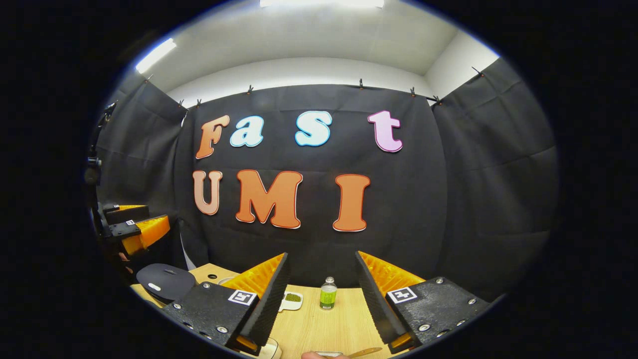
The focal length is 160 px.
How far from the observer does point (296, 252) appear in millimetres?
732

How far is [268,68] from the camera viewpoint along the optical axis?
118.2 centimetres

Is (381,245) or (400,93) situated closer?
(381,245)

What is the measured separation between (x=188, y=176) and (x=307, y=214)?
2.947 feet

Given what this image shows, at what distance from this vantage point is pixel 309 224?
0.741 m

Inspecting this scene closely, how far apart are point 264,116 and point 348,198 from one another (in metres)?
0.712

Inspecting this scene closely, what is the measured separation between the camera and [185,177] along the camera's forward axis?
821 millimetres

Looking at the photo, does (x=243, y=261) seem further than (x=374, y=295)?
Yes

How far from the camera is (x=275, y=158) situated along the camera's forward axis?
794 millimetres

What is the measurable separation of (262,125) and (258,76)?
914 mm

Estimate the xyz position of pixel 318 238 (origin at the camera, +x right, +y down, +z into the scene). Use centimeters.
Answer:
(-0.9, 30.4, 73.1)

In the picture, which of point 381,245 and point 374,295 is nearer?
point 374,295

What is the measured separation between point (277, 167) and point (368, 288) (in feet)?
2.504

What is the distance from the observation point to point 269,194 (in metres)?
0.769

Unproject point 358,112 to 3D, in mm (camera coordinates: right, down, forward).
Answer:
(217, -460, 824)

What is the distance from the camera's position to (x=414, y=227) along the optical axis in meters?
0.693

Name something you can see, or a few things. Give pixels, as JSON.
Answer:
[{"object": "worktop", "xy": [319, 326]}]

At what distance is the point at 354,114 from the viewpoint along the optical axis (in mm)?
822
